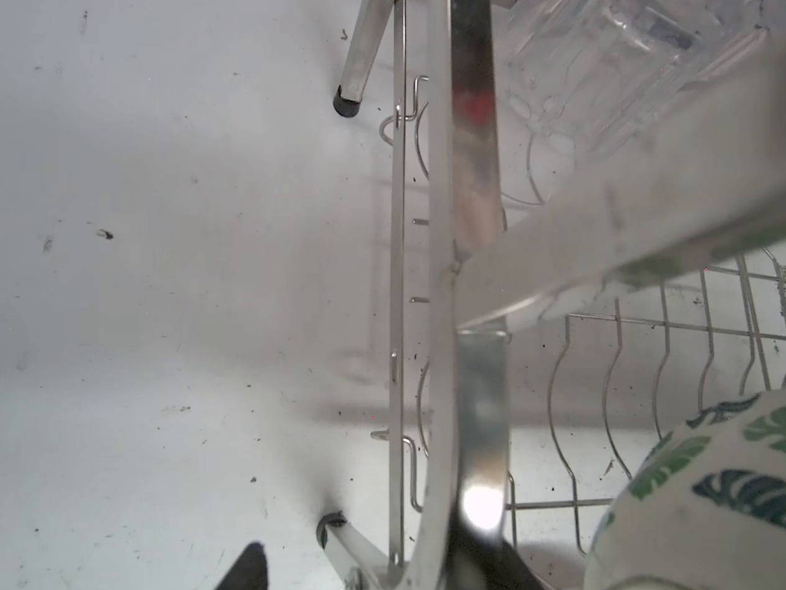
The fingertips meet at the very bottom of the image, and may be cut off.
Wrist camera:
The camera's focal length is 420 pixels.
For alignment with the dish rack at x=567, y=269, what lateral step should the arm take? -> 2.7 cm right
